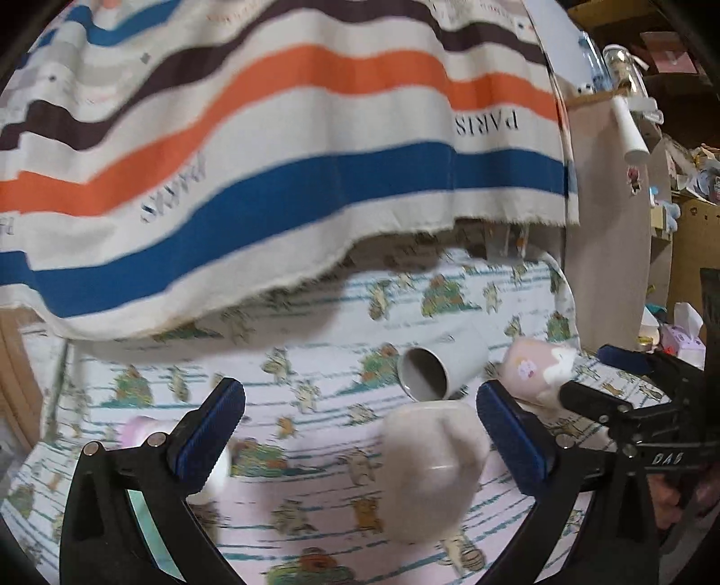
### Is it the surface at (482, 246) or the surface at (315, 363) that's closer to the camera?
the surface at (315, 363)

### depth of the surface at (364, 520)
0.177 m

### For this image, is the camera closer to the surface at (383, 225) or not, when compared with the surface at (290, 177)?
no

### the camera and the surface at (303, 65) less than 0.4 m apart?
yes

